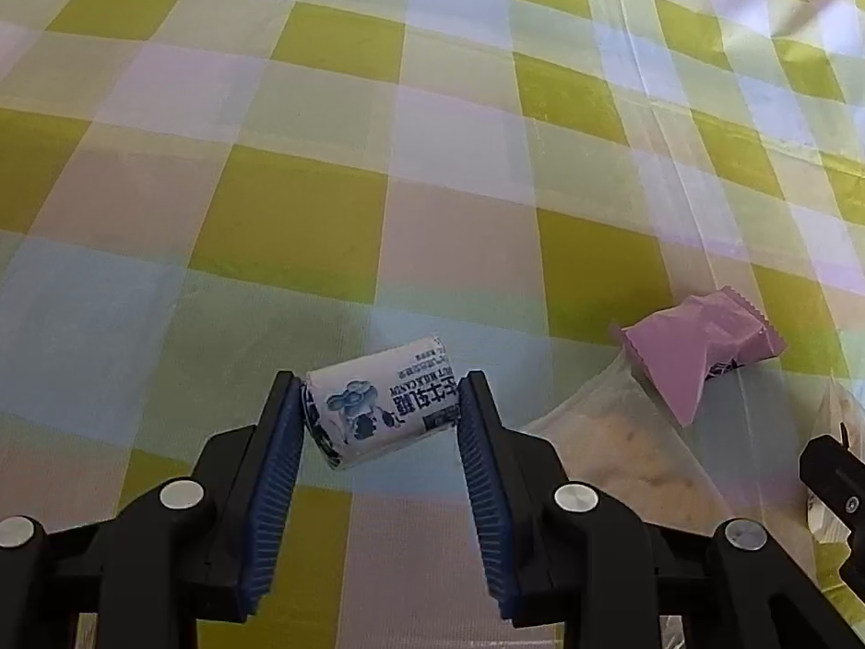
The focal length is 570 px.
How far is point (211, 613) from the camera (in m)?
0.063
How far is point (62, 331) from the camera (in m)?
0.142
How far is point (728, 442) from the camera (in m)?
0.163
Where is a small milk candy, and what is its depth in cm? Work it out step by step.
Location: (381, 412)
Endpoints: (367, 355), (394, 447)
Size in the image = sqrt((394 - 367)**2 + (447 - 355)**2) = 96 px
Physical size ~ 2.1 cm
Depth = focal length * physical size / size in the image = 570 * 2.1 / 96 = 12.5 cm
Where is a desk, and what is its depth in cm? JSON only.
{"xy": [289, 98], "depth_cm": 21.8}
